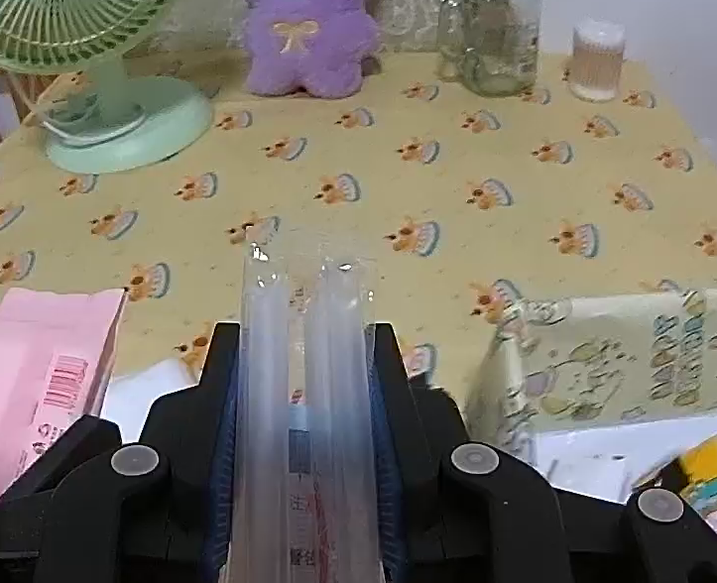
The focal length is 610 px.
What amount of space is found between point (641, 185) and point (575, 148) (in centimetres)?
7.3

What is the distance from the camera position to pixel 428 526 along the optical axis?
3.09 inches

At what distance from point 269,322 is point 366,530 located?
3.9cm

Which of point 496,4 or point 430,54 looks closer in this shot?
point 496,4

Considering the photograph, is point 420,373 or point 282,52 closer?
point 420,373

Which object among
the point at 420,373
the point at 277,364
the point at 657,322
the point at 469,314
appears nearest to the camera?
the point at 277,364

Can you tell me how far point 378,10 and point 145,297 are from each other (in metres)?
0.437

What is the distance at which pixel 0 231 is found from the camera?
1.481 feet

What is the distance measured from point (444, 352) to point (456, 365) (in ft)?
0.040

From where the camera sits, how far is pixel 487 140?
0.523 meters

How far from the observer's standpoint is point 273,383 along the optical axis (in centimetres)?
9.9

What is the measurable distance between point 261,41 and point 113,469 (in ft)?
1.851

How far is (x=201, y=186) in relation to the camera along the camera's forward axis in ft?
1.609

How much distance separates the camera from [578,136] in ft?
1.719

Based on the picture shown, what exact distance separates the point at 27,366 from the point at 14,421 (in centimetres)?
1.4

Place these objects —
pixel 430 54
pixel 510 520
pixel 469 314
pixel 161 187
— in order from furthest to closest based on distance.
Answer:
pixel 430 54, pixel 161 187, pixel 469 314, pixel 510 520

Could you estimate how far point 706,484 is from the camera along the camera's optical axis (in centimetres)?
23.2

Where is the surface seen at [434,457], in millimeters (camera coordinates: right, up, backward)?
(11, -25, -87)

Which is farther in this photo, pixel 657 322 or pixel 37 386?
pixel 657 322

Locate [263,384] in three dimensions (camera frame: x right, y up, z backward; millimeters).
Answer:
(-15, -15, -99)

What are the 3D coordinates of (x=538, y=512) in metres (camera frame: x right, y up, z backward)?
(0.024, -0.030, -0.075)

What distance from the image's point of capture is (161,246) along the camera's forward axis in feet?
1.434

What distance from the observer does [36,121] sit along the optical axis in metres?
0.592
